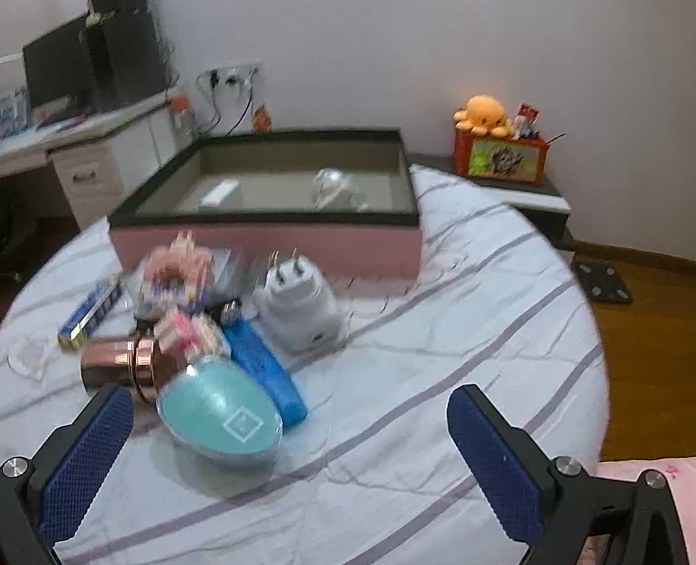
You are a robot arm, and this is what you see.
<question>Could you estimate how far the point at column 255, row 171 is from the camera?</question>
<answer>The depth is 488 millimeters.</answer>
<question>Need depth of the point at column 445, row 200 from the camera.</question>
<answer>It's about 410 millimeters away.</answer>
<question>Report the depth value at the point at column 227, row 250.</question>
<answer>It's 291 millimeters away.</answer>
<question>How far does the point at column 378, row 532 lie from the point of view of this shot?</question>
<answer>Roughly 152 millimeters from the viewpoint.</answer>
<question>What depth does the camera see the point at column 79, row 244 at?</question>
<answer>366 millimeters from the camera.</answer>
<question>Which lies at the greater depth: the point at column 447, row 473 or the point at column 340, row 104?</question>
<answer>My answer is the point at column 340, row 104.</answer>
<question>What's the as-the-crow-flies distance from the point at column 79, row 244 to the point at column 255, row 171?</question>
<answer>That's roughly 254 millimeters.</answer>
